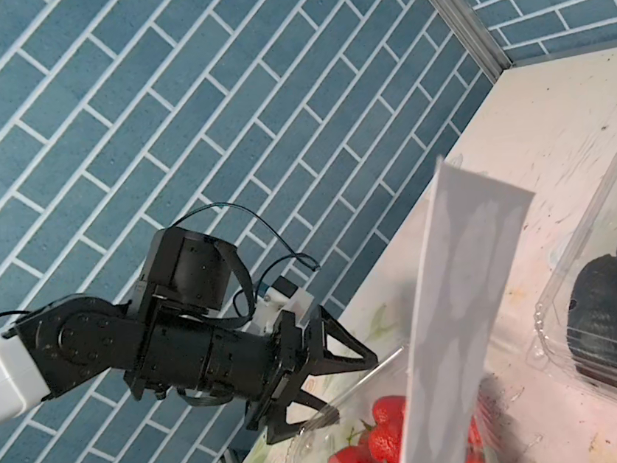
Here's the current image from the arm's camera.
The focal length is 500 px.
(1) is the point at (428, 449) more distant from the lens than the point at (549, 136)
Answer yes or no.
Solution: no
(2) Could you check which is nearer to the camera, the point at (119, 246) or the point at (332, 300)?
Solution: the point at (119, 246)
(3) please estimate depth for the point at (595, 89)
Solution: 0.570 m
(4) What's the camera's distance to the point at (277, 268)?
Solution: 0.771 m
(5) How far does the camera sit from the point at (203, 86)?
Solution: 0.704 m
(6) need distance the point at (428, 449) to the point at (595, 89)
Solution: 0.617 m
